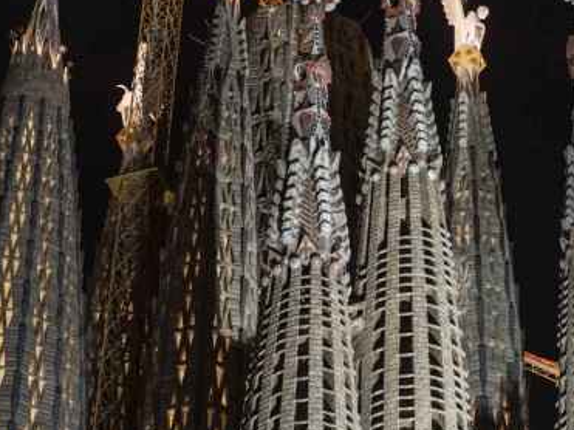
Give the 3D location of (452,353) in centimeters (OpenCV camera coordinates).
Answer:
(515, 431, 5910)

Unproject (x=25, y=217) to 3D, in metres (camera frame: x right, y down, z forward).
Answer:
(-9.83, 0.09, 71.81)

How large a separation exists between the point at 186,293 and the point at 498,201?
13.4 meters

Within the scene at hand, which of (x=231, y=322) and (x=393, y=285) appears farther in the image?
(x=231, y=322)

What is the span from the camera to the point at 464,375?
59.3 m

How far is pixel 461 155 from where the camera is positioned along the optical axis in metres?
78.0

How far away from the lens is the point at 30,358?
6699 cm

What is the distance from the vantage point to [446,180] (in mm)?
77054

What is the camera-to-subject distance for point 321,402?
55.9 metres

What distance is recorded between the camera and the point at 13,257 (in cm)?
7032

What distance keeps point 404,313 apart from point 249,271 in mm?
20419

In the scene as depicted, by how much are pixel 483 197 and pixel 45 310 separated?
62.5 ft

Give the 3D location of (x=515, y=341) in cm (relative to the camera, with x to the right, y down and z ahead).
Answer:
(871, 480, 7221)

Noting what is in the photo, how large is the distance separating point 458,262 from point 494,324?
2856 millimetres

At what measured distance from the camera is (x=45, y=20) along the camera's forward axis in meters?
78.5

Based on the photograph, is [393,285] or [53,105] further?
[53,105]

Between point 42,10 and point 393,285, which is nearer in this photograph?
point 393,285

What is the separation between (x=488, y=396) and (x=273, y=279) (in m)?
11.6

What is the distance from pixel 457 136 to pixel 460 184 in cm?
279

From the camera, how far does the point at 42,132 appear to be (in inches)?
2964

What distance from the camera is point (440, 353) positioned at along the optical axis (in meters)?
58.6
